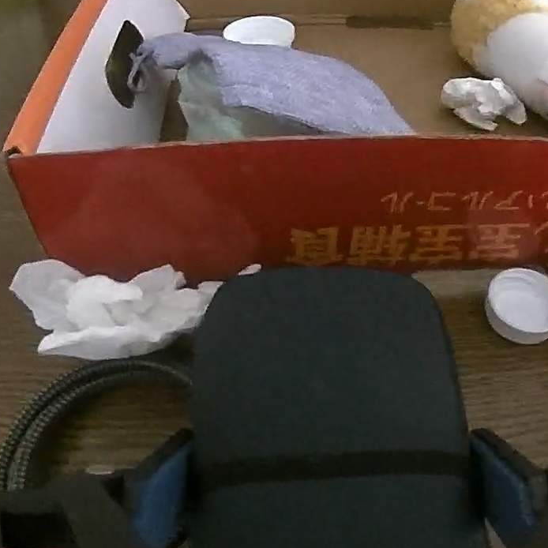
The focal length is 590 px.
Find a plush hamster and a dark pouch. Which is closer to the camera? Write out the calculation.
Plush hamster: pixel (546, 58), depth ≈ 26.3 cm
Dark pouch: pixel (322, 390), depth ≈ 14.3 cm
Comparison: 14.3 < 26.3
Closer: dark pouch
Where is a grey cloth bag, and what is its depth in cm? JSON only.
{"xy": [279, 91], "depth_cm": 18.7}
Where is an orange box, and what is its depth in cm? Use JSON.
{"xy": [421, 217], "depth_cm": 19.3}
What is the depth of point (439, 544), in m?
0.118
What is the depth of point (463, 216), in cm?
19.5
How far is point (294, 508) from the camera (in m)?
0.123
